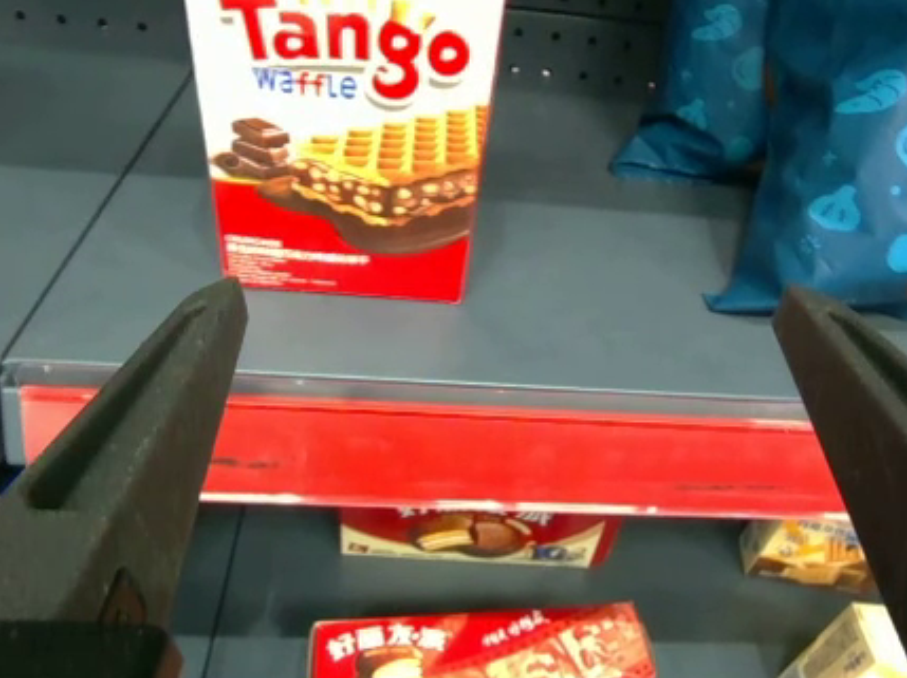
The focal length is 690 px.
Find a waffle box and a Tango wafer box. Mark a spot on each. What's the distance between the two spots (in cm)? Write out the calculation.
Waffle box: at (411, 533), depth ≈ 68.4 cm
Tango wafer box: at (345, 30), depth ≈ 24.1 cm
Difference across the image ≈ 30.7 cm
Depth difference = 68.4 - 24.1 = 44.3 cm
Straight-line distance = √(difference across the image² + depth difference²) = √(30.7² + 44.3²) = 53.9 cm
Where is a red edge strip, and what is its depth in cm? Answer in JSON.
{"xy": [349, 453], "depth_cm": 27.5}
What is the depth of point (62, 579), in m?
0.067
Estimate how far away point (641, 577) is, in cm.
71.6
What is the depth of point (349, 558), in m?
0.701
